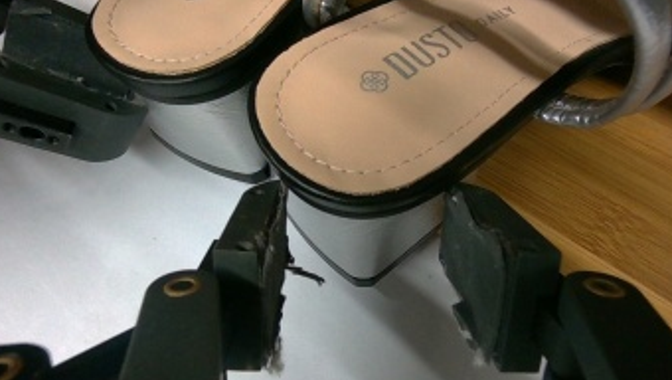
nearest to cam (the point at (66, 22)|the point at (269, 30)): the point at (269, 30)
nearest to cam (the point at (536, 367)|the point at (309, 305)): the point at (536, 367)
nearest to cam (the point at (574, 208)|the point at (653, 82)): the point at (653, 82)
